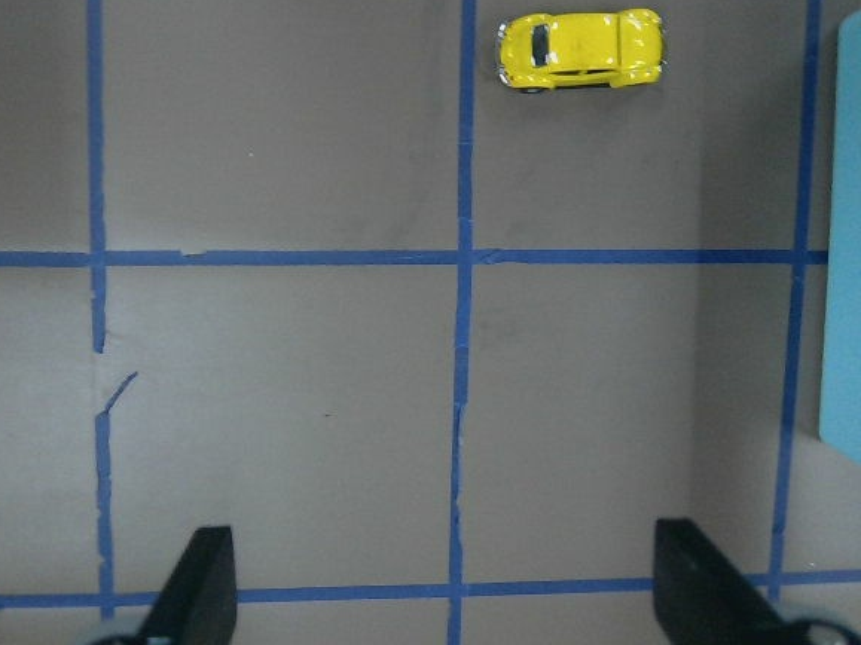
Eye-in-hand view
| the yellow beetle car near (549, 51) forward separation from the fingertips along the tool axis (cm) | 30 |
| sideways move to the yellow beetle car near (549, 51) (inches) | right by 4 |
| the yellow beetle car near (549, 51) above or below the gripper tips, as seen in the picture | above |
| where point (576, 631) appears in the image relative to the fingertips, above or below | below |
